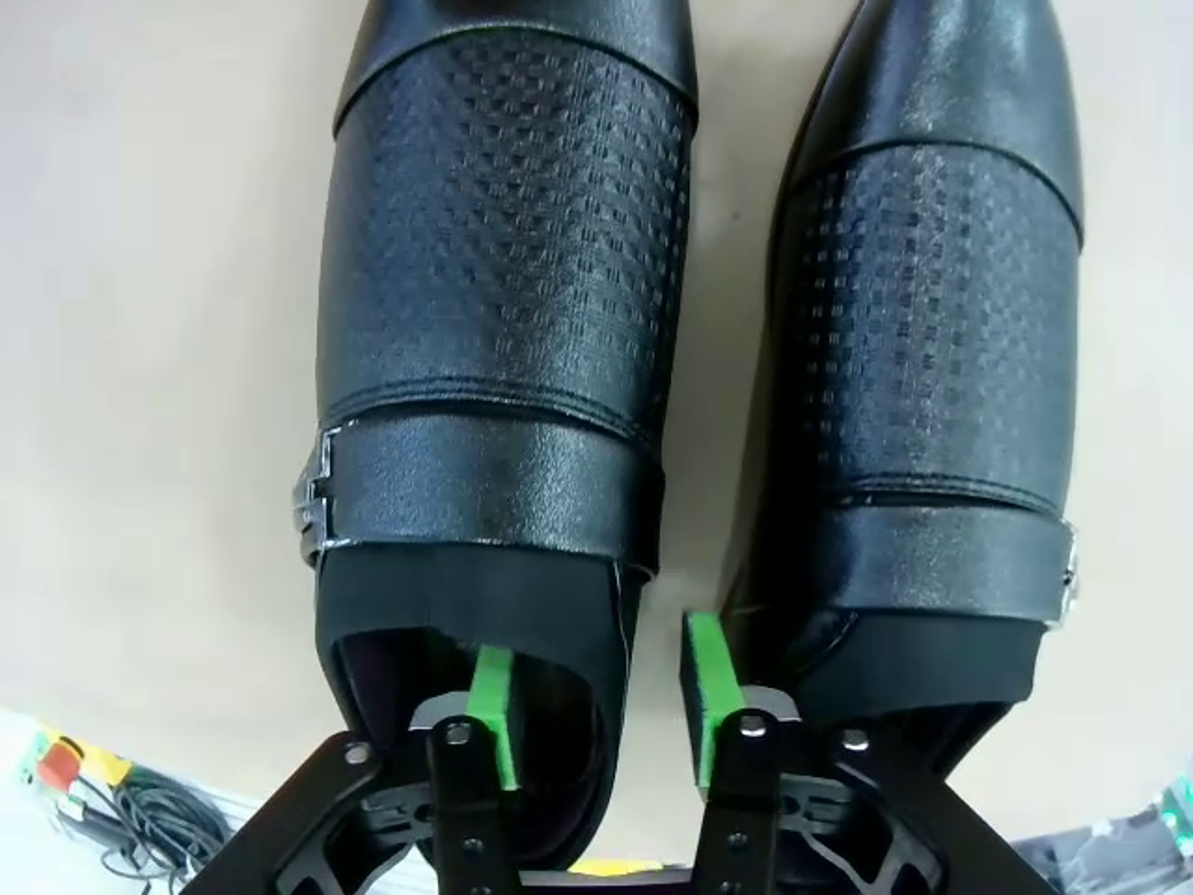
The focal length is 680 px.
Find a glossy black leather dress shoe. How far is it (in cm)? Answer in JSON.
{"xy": [507, 237], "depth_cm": 11.6}
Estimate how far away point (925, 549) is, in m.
0.119
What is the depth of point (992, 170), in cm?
11.8
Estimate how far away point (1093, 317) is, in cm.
17.8
